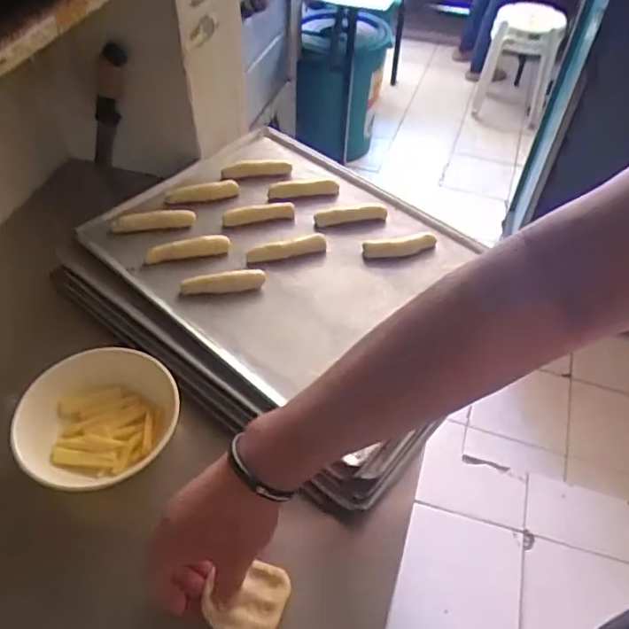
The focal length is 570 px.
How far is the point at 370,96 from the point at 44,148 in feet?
6.815

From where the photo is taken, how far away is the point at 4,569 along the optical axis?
1.669 feet

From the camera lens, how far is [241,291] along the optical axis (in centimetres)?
63.0

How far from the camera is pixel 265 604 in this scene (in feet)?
1.534

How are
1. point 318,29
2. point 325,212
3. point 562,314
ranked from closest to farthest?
1. point 562,314
2. point 325,212
3. point 318,29

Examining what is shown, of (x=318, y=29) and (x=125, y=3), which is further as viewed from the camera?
(x=318, y=29)

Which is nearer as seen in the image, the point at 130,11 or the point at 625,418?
the point at 130,11

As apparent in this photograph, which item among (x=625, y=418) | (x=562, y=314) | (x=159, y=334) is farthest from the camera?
(x=625, y=418)

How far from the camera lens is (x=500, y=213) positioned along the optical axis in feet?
8.381

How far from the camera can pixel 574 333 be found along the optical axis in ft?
1.200

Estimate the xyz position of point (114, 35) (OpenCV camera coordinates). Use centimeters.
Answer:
(-23.7, -33.1, 68.1)

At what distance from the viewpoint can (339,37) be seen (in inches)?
92.18

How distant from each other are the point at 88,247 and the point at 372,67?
222.7 cm

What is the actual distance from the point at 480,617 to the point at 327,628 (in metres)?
0.862

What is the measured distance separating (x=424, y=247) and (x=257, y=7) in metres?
1.353

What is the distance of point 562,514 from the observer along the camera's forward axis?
1368 millimetres

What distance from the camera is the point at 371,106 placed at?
2.719 m

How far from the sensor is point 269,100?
1.915 metres

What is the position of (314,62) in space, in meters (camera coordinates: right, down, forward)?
(-0.002, -0.965, 2.196)

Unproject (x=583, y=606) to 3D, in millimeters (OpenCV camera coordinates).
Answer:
(581, 630, 1239)

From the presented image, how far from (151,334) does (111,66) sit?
0.361 meters

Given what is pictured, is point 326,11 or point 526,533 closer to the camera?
point 526,533

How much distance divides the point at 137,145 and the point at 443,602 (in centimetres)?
109.4
